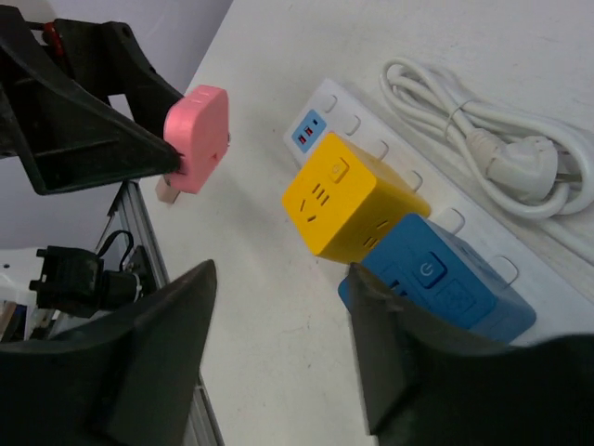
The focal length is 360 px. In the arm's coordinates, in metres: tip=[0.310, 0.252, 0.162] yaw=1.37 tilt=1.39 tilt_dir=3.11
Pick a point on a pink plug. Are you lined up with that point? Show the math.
Pink plug: pixel (197, 123)
Spot straight below the gripper: (435, 319)
Error right in the picture ≈ -0.051 m
Error up in the picture ≈ 0.094 m
Picture right, in the arm's axes = (cos(yaw), sin(yaw)) = (cos(1.37), sin(1.37)) = (0.199, 0.980)
Picture up, in the arm's axes = (-sin(yaw), cos(yaw)) = (-0.980, 0.199)
Move = error right · picture right + error up · picture up = -0.051 · (0.199, 0.980) + 0.094 · (-0.980, 0.199) = (-0.102, -0.031) m
Goal = tip + move = (0.310, 0.252) + (-0.102, -0.031) = (0.208, 0.221) m
Length of the move = √((-0.102)² + (-0.031)²) = 0.107 m
Lined up (within 0.02 m)? 0.107 ≥ 0.02, so no
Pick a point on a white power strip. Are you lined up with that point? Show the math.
White power strip: pixel (563, 311)
Spot straight below the gripper: (435, 319)
Error right in the picture ≈ 0.076 m
Error up in the picture ≈ -0.011 m, ignoring height (the point only appears above the landing spot because of the viewpoint)
Picture right, in the arm's axes = (cos(yaw), sin(yaw)) = (cos(1.37), sin(1.37)) = (0.199, 0.980)
Picture up, in the arm's axes = (-sin(yaw), cos(yaw)) = (-0.980, 0.199)
Move = error right · picture right + error up · picture up = 0.076 · (0.199, 0.980) + (-0.011) · (-0.980, 0.199) = (0.026, 0.072) m
Goal = tip + move = (0.310, 0.252) + (0.026, 0.072) = (0.336, 0.324) m
Length of the move = √(0.026² + 0.072²) = 0.077 m
Lined up (within 0.02 m)? 0.077 ≥ 0.02, so no
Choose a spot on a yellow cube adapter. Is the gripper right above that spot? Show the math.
Yellow cube adapter: pixel (345, 200)
Spot straight below the gripper: (435, 319)
Error right in the picture ≈ -0.002 m
Error up in the picture ≈ 0.053 m
Picture right, in the arm's axes = (cos(yaw), sin(yaw)) = (cos(1.37), sin(1.37)) = (0.199, 0.980)
Picture up, in the arm's axes = (-sin(yaw), cos(yaw)) = (-0.980, 0.199)
Move = error right · picture right + error up · picture up = -0.002 · (0.199, 0.980) + 0.053 · (-0.980, 0.199) = (-0.052, 0.009) m
Goal = tip + move = (0.310, 0.252) + (-0.052, 0.009) = (0.258, 0.261) m
Length of the move = √((-0.052)² + 0.009²) = 0.053 m
Lined up (within 0.02 m)? 0.053 ≥ 0.02, so no
